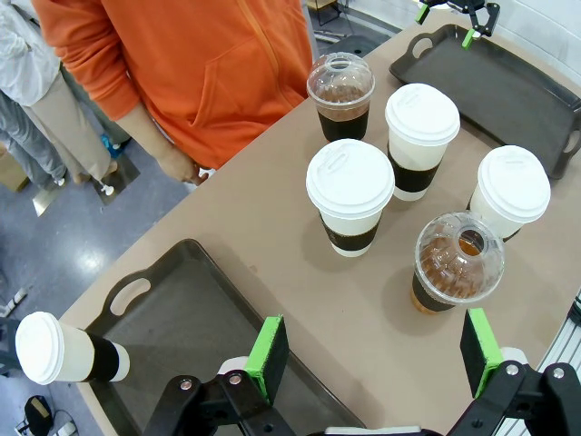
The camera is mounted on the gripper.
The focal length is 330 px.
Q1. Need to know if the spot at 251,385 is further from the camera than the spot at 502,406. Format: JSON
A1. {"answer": true}

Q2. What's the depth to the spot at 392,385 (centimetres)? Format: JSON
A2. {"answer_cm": 37.3}

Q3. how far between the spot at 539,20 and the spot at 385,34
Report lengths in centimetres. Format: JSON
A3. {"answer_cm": 118.4}

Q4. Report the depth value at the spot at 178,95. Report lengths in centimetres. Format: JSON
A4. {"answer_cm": 54.5}

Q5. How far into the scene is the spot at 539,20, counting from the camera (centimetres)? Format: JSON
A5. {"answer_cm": 124.4}

